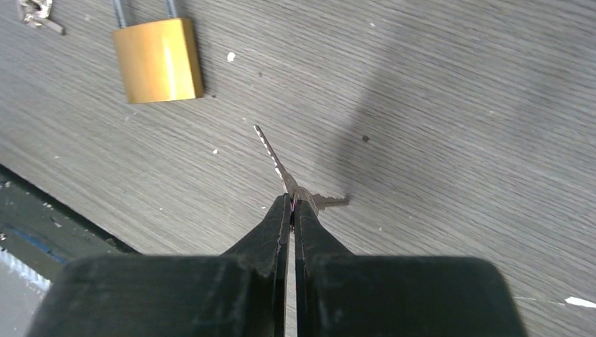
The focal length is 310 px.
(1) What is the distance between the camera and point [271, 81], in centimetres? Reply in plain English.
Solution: The camera is separated from point [271, 81] by 17.8 centimetres.
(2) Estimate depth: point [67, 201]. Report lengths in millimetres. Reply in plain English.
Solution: Point [67, 201] has a depth from the camera of 286 millimetres.
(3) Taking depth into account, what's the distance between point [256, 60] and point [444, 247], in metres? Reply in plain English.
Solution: The vector from point [256, 60] to point [444, 247] has a length of 0.150 metres.
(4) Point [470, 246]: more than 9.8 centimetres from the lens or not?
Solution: yes
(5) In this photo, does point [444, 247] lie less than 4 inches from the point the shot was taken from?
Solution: no
